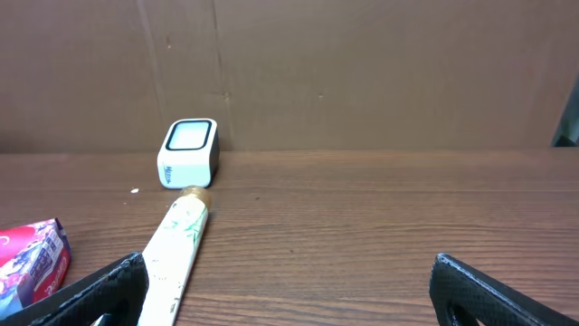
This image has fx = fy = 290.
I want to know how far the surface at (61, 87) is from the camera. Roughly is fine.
It's roughly 63 centimeters from the lens.

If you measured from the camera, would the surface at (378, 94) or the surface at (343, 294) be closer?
The surface at (343, 294) is closest.

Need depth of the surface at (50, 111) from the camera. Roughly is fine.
Its depth is about 66 centimeters.

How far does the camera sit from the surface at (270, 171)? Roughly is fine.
Roughly 56 centimeters from the viewpoint.

